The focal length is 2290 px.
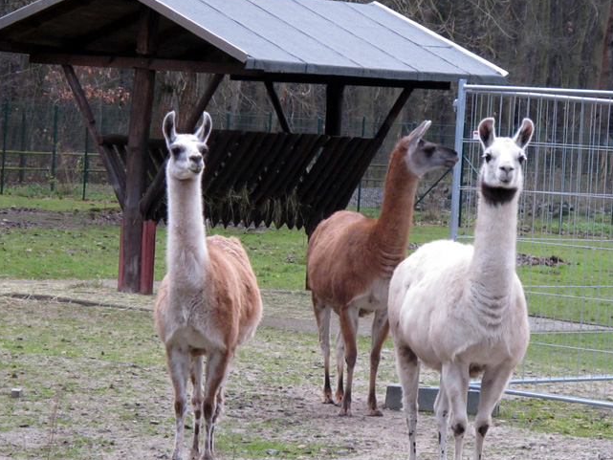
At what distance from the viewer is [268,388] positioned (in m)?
16.8

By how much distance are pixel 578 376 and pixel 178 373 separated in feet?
20.7

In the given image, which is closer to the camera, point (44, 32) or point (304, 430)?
point (304, 430)

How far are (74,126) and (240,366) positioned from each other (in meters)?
36.5

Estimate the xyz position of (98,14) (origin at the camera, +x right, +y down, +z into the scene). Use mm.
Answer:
(-2174, -2244, 23941)

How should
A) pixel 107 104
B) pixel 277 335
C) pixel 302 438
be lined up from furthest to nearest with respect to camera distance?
pixel 107 104 > pixel 277 335 > pixel 302 438

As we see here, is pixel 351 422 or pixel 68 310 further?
pixel 68 310

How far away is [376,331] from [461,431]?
4.52 m

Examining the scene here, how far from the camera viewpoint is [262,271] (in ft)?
108

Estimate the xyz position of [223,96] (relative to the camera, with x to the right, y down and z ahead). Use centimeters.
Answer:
(-166, -267, 4575)

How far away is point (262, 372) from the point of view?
18.1 meters

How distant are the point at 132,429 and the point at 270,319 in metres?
10.6

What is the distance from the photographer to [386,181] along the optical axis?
1632 cm

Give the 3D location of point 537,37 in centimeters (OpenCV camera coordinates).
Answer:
(620, -515, 6138)

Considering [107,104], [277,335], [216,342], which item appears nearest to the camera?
[216,342]

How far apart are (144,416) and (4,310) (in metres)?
8.26

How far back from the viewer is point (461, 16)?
65.3 meters

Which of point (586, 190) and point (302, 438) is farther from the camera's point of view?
point (586, 190)

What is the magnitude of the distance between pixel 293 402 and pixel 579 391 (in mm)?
2635

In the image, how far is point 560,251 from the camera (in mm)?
17664

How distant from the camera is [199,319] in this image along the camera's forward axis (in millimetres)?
11522

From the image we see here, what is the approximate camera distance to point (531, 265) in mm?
16153

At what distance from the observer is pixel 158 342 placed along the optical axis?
65.6 feet
